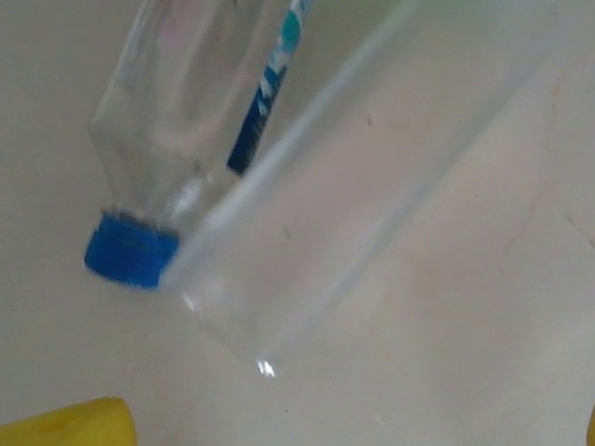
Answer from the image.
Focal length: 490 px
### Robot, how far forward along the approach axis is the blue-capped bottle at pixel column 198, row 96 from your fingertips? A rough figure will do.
105 mm in the pointing direction.

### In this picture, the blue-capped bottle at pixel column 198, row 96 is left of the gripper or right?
Going by the photo, left.

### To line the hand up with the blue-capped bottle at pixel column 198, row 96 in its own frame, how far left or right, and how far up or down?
Shift 56 mm to the left and 45 mm up.

